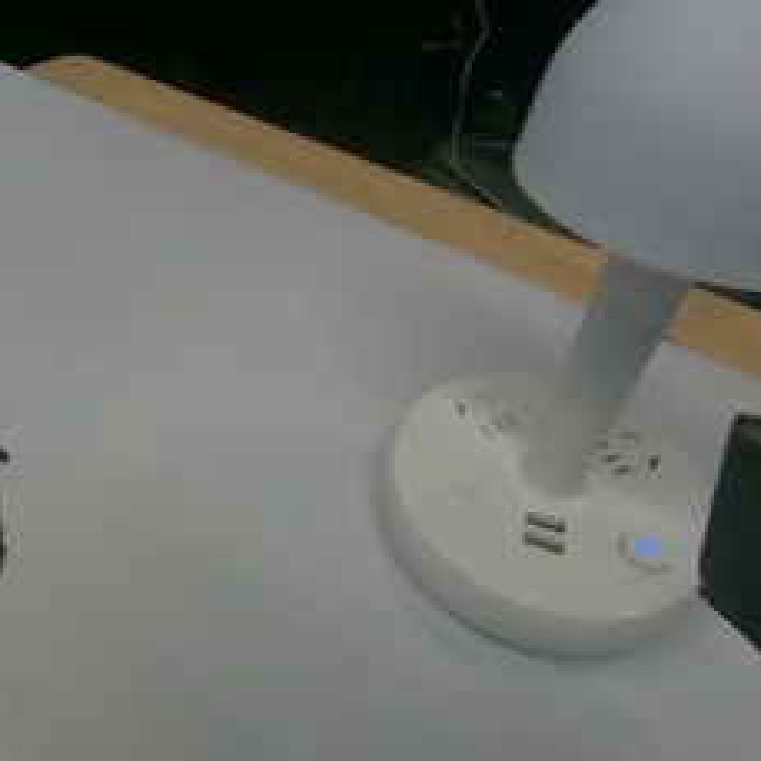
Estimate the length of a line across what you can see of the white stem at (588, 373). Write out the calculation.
True span ≈ 2.1 cm
Edges: (566, 362), (628, 394)
Span in the image = sqrt((628 - 566)^2 + (394 - 362)^2) = 70 px
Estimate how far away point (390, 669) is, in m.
0.237
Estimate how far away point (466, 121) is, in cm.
193.0
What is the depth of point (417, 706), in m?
0.229
